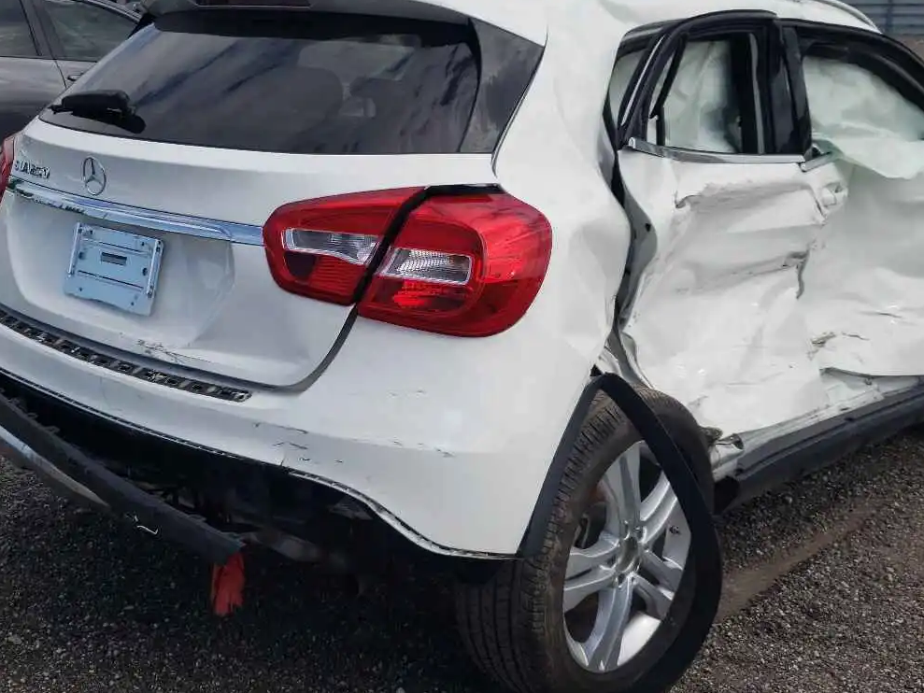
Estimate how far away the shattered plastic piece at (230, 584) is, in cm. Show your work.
Opposite edges: (230, 555), (230, 614)
Actual span: about 13.0 cm
Apparent span = 614 - 555 = 59 px
Focal length: about 1180 px
Depth = focal length * actual span / apparent span = 1180 * 13.0 / 59 = 260.0 cm
